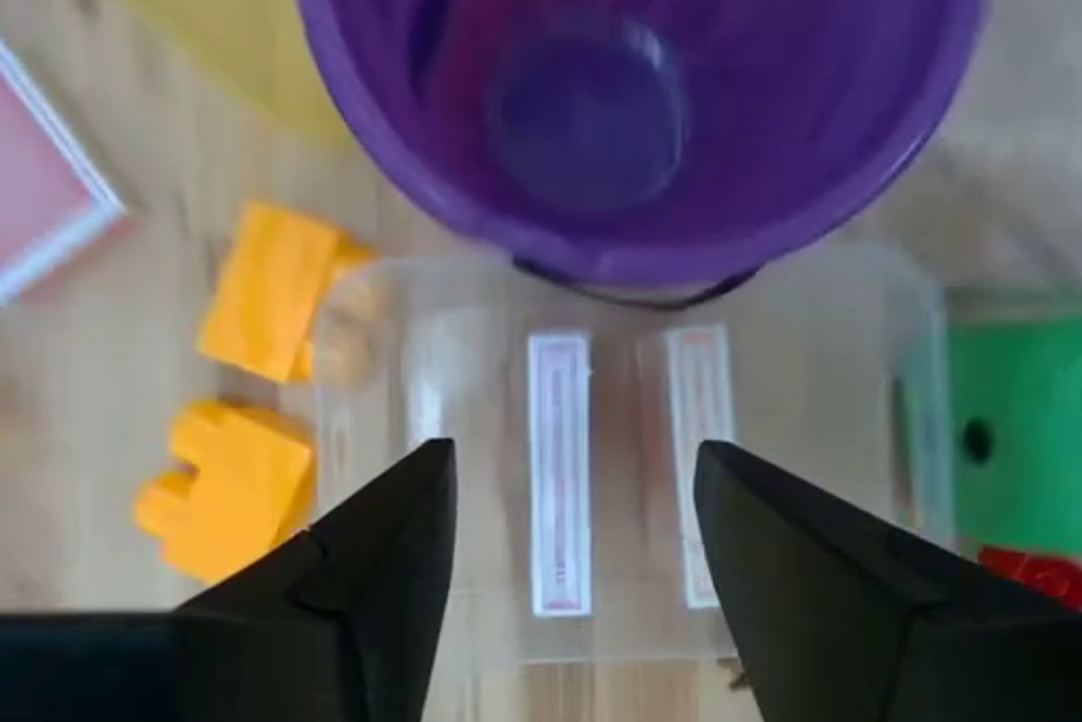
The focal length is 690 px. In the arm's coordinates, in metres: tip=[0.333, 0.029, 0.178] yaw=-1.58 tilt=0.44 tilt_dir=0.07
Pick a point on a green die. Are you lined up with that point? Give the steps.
Green die: pixel (1070, 426)
Where the gripper would land: (567, 444)
Error right in the picture ≈ 0.161 m
Error up in the picture ≈ 0.005 m
Picture right, in the arm's axes = (cos(yaw), sin(yaw)) = (cos(-1.58), sin(-1.58)) = (-0.009, -1.000)
Picture up, in the arm's axes = (-sin(yaw), cos(yaw)) = (1.000, -0.009)
Move = error right × picture right + error up × picture up = 0.161 × (-0.009, -1.000) + 0.005 × (1.000, -0.009) = (0.004, -0.161) m
Target = tip + move = (0.333, 0.029) + (0.004, -0.161) = (0.337, -0.132) m
Length of the move = √(0.004² + (-0.161)²) = 0.161 m
Lined up (within 0.02 m)? 0.161 ≥ 0.02, so no
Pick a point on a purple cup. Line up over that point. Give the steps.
Purple cup: pixel (634, 112)
Where the gripper would land: (567, 444)
Error right in the picture ≈ 0.032 m
Error up in the picture ≈ 0.136 m
Picture right, in the arm's axes = (cos(yaw), sin(yaw)) = (cos(-1.58), sin(-1.58)) = (-0.009, -1.000)
Picture up, in the arm's axes = (-sin(yaw), cos(yaw)) = (1.000, -0.009)
Move = error right × picture right + error up × picture up = 0.032 × (-0.009, -1.000) + 0.136 × (1.000, -0.009) = (0.136, -0.033) m
Target = tip + move = (0.333, 0.029) + (0.136, -0.033) = (0.469, -0.004) m
Length of the move = √(0.136² + (-0.033)²) = 0.140 m
Lined up before the move (within 0.02 m)? 0.140 ≥ 0.02, so no
